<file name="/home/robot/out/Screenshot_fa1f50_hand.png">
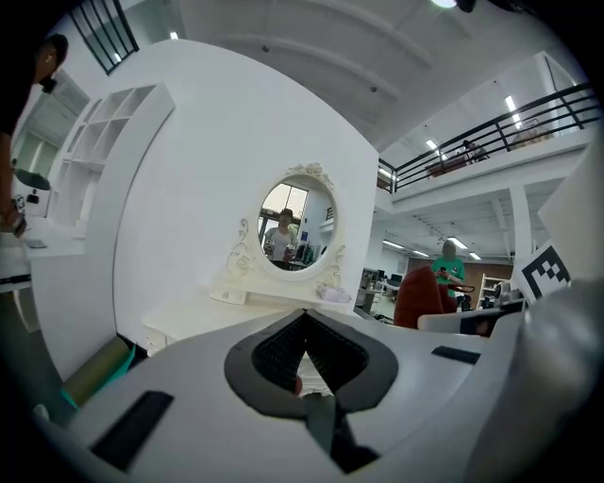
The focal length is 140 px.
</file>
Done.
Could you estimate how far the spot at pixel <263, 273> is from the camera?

About 72.9 cm.

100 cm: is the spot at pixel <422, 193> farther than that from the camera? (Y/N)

Y

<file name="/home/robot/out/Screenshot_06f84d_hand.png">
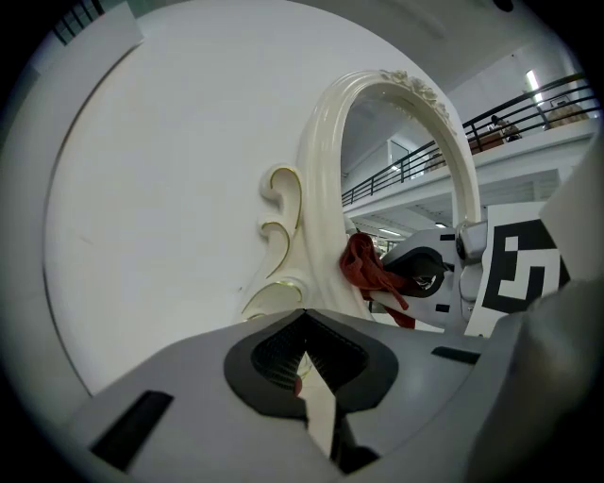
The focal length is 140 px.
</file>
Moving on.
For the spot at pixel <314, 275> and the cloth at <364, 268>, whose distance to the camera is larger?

The more distant is the spot at pixel <314, 275>.

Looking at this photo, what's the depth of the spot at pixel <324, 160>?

The camera is 16.2 cm from the spot at pixel <324, 160>.

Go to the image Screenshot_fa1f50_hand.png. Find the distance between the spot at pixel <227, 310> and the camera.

Approximately 54.0 cm.

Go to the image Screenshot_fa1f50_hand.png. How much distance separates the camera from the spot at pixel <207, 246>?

66.6 cm or so.

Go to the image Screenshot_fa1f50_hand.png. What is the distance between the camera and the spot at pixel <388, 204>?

293.7 cm from the camera.

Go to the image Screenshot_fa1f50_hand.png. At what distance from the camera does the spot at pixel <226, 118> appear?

The depth is 70.0 cm.

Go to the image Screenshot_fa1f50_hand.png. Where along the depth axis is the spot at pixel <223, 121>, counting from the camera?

69.6 cm.

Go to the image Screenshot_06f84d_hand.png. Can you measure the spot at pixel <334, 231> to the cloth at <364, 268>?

~5.4 cm

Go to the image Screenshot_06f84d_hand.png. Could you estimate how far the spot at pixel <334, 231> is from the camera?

Maybe 16.5 cm.

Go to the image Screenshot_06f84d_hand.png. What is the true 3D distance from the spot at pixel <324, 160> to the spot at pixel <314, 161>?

Just about 1.3 cm.

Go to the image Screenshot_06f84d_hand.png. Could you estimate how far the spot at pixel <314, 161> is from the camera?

Estimated at 16.0 cm.

